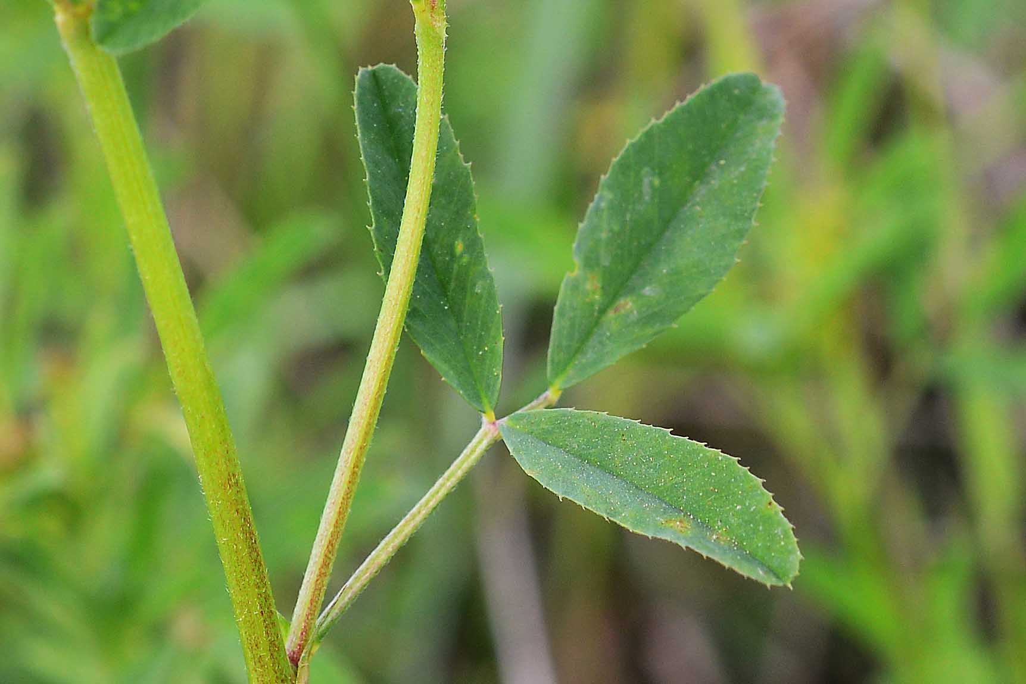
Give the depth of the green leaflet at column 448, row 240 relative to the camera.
Approximately 4.0 inches.
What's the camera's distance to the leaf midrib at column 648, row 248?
Approximately 4.3 inches.
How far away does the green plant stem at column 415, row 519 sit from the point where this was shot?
Approximately 3.7 inches.
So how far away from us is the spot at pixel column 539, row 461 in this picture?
Approximately 3.8 inches.
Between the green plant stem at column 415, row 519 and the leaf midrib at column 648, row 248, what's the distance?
Approximately 1.0 inches.
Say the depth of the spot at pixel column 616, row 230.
Approximately 4.2 inches.
